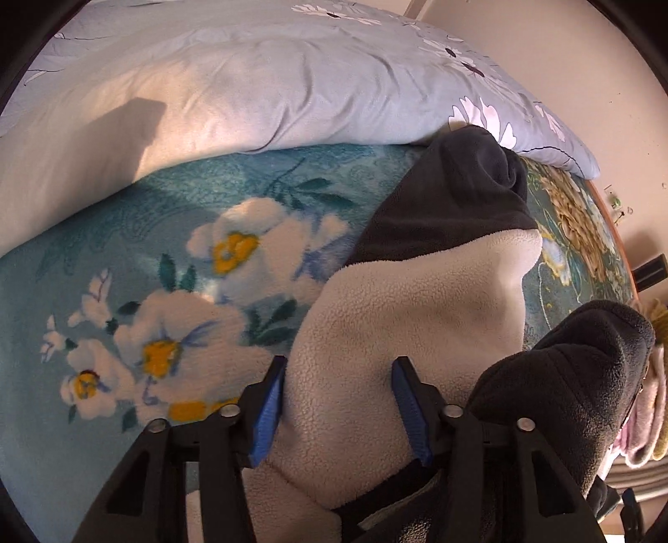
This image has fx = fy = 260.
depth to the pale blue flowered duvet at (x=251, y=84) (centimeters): 12.9
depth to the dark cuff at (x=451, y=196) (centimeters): 16.9
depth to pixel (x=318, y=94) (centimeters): 14.5
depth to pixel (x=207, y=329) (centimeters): 12.1
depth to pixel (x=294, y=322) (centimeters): 13.4
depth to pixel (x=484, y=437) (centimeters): 6.5
